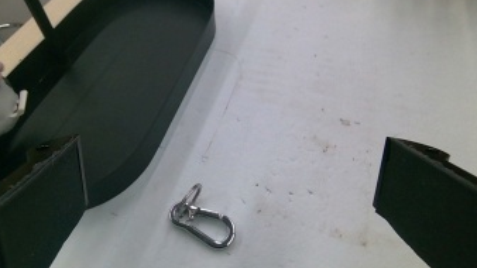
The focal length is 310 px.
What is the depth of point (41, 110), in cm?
28.7
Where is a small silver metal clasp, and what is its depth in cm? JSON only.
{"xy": [185, 210], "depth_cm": 21.8}
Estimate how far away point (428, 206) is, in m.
0.076
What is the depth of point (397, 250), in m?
0.195
